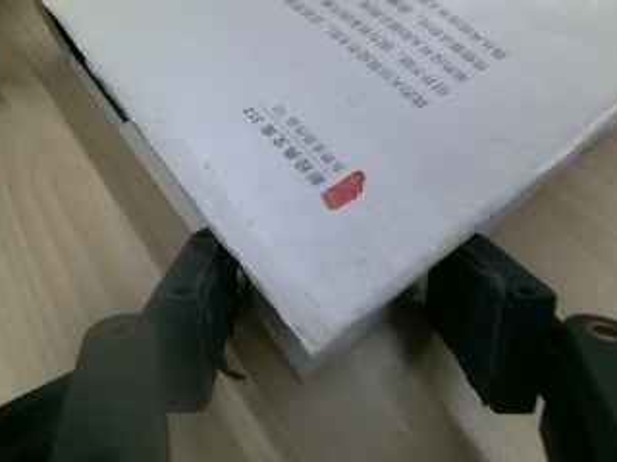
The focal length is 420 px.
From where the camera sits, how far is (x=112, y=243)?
0.118 meters

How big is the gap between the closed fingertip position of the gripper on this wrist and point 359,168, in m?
0.038

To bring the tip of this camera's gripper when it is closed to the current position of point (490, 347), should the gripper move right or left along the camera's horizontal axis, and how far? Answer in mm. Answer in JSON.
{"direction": "right", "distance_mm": 25}

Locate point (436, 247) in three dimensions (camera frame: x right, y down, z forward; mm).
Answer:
(22, 3, 73)

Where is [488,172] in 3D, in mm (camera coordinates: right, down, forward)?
(34, -11, 79)

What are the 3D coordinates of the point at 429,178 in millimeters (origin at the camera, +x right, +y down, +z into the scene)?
(22, -10, 79)

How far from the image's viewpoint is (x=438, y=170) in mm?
79

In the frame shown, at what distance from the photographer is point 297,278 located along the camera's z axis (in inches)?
2.78

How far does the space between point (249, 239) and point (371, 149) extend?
2.9cm

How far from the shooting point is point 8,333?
0.105m

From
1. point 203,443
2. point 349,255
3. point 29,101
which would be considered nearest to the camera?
point 349,255

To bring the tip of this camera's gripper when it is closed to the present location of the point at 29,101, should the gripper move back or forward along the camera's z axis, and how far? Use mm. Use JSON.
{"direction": "forward", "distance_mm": 31}

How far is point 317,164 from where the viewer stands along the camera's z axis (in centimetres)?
8.0

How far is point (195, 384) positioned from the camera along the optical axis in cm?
7.2

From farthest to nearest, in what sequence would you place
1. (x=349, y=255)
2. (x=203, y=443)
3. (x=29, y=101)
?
(x=29, y=101) → (x=203, y=443) → (x=349, y=255)

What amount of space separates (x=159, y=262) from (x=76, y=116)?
67mm

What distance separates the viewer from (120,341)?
0.199ft

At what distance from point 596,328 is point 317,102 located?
0.063 m

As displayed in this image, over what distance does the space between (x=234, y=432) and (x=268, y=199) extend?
2.20 inches

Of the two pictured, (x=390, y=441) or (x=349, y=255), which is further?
(x=390, y=441)

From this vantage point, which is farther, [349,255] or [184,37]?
[184,37]

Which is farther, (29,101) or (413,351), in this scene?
(29,101)

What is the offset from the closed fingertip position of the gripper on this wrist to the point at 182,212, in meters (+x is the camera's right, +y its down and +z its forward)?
(-0.042, -0.012, 0.008)

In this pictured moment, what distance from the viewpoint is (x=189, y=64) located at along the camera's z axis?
3.63 inches

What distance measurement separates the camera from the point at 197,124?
0.085 meters

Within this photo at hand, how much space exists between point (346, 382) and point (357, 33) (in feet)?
0.268

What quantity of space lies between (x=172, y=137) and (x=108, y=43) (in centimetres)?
3.3
